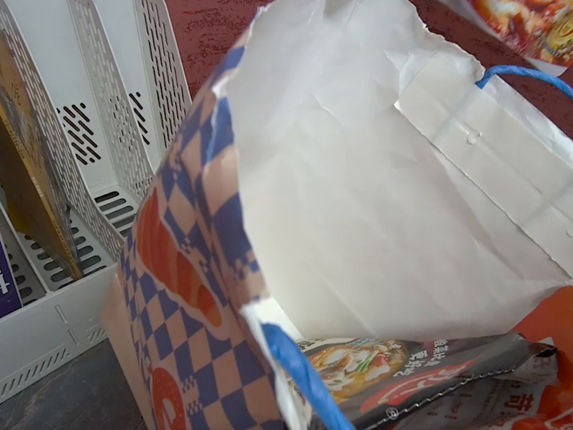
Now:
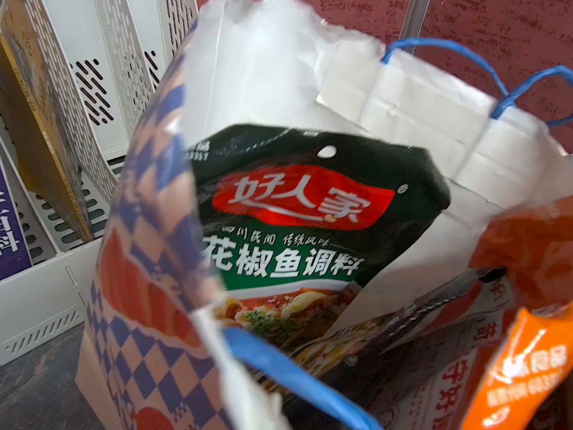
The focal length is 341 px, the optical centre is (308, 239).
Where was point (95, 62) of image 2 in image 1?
[82, 106]
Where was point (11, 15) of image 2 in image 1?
[1, 70]
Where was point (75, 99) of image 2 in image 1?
[62, 142]
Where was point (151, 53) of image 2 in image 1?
[136, 94]
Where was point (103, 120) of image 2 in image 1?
[90, 159]
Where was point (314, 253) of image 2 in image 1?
moved
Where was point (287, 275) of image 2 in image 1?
moved
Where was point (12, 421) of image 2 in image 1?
out of view
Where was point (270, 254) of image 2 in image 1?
moved
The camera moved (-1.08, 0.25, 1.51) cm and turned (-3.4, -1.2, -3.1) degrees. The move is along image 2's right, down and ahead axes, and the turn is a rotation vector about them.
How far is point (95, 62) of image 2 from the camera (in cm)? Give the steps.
In image 1: (82, 106)
Lens distortion: small, but non-square pixels can throw off triangulation
Depth by eye ≈ 45.6 cm
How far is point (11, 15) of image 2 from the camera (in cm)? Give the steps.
In image 1: (1, 70)
Lens distortion: small, but non-square pixels can throw off triangulation
Depth by eye ≈ 30.1 cm
